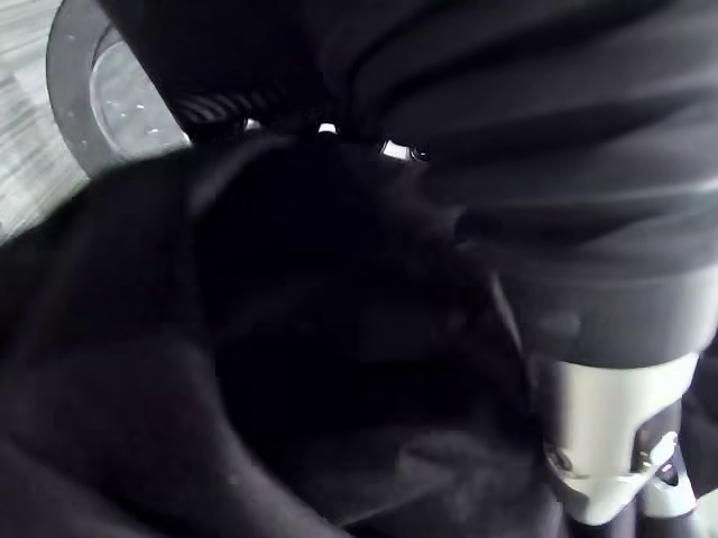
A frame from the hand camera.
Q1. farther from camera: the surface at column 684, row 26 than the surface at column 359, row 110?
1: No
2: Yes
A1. 1

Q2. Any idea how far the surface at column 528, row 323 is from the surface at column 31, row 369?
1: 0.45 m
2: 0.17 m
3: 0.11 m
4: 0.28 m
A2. 3

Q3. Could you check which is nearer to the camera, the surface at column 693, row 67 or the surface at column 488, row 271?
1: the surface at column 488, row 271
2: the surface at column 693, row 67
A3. 2

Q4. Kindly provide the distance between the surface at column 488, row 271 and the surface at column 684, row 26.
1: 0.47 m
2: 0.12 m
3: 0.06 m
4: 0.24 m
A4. 3

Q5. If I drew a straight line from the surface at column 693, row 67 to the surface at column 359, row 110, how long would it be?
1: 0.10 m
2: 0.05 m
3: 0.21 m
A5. 2

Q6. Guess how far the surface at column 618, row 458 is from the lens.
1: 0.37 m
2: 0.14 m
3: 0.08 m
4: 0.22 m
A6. 3

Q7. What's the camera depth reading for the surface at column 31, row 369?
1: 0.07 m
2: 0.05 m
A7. 1

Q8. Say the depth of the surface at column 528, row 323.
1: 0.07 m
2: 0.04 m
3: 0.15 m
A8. 1

